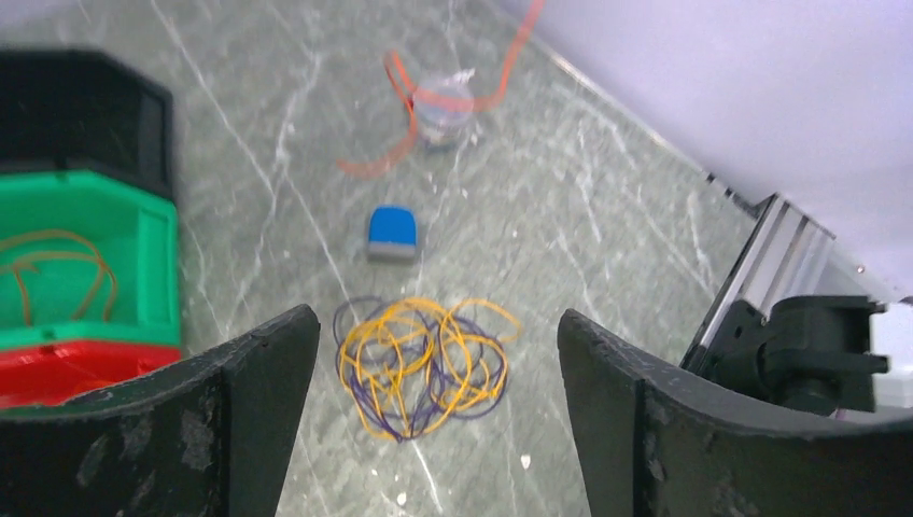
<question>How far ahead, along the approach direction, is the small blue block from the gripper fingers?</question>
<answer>approximately 21.3 centimetres</answer>
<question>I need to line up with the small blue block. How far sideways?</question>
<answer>5.5 centimetres left</answer>
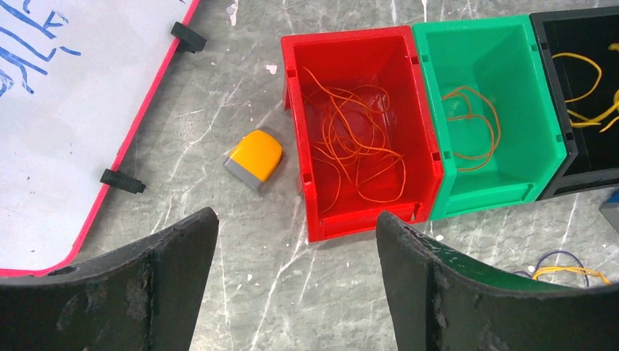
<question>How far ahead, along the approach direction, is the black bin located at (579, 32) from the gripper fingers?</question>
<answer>approximately 24.6 centimetres</answer>
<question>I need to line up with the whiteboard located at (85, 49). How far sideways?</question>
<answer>17.4 centimetres left</answer>
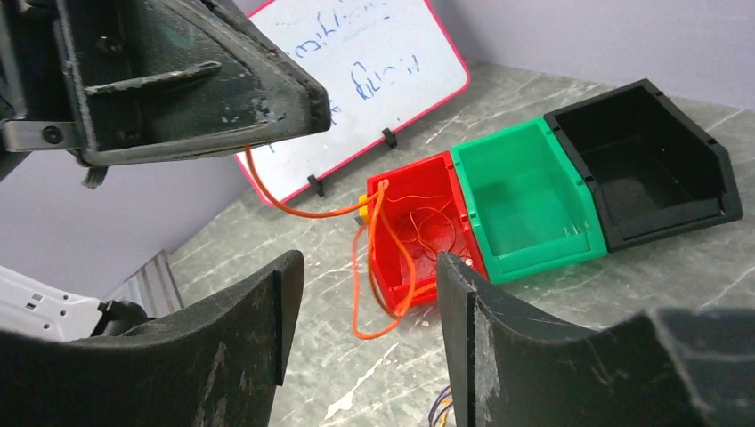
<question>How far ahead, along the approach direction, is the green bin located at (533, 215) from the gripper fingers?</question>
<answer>approximately 22.7 centimetres</answer>
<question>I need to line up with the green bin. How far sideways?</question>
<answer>19.2 centimetres right</answer>
